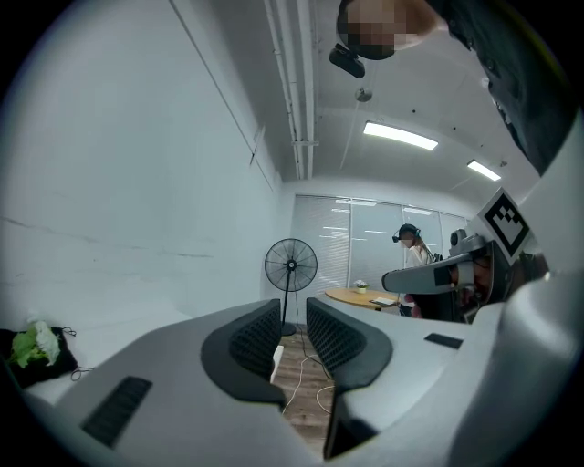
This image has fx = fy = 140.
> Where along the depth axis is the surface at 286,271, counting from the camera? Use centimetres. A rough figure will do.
Around 203 centimetres.
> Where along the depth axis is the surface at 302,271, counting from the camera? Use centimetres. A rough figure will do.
Around 204 centimetres.
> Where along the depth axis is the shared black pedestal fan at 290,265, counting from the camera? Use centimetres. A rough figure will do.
Around 202 centimetres.
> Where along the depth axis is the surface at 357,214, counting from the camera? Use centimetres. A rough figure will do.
Around 244 centimetres.
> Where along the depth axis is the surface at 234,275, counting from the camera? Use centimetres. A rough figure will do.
Around 120 centimetres.
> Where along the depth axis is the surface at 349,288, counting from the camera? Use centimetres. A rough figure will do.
Around 209 centimetres.
